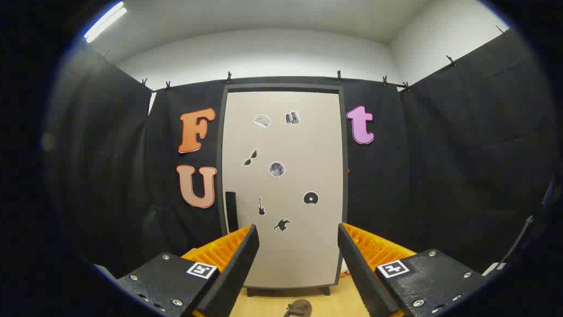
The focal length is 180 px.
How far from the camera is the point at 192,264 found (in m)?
0.07

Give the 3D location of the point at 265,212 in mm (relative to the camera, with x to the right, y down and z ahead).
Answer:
(-48, 177, 489)

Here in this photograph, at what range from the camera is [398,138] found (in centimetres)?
102.3

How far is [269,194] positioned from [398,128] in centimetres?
105.3

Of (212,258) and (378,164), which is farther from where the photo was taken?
(378,164)

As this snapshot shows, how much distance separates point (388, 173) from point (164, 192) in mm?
1573

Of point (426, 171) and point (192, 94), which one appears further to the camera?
point (192, 94)

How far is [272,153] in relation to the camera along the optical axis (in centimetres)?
50.1

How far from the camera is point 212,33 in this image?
1.40 meters

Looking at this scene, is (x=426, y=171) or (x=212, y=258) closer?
(x=212, y=258)

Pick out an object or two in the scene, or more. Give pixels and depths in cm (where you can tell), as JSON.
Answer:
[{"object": "dark vertical handle", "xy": [231, 210], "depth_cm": 46.9}, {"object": "light wooden floor", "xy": [329, 314]}, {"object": "brown shoe", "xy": [295, 315]}, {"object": "tall shoe cabinet", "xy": [282, 189], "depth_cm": 49.3}]

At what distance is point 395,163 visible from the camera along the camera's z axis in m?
1.05

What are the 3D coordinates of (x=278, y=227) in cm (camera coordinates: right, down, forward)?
(-1.4, 23.0, 48.6)

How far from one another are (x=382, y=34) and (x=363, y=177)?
1.86 meters

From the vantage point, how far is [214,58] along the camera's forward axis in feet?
4.43

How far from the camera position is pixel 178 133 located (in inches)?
43.25

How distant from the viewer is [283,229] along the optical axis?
1.594 feet

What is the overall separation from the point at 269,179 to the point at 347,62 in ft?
5.17
